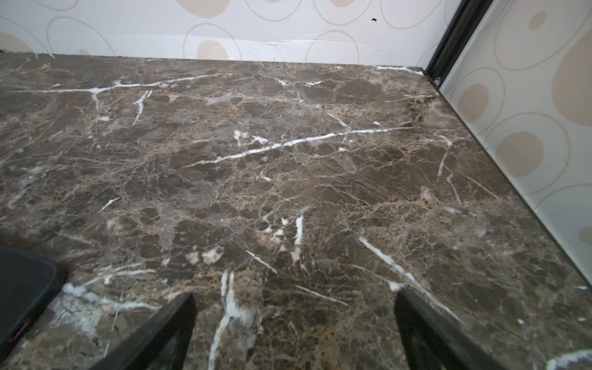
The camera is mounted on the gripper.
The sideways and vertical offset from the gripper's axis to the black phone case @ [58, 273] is 16.6 centimeters left and 3.1 centimeters down.
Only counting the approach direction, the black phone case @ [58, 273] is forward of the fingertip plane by 4.4 centimeters.
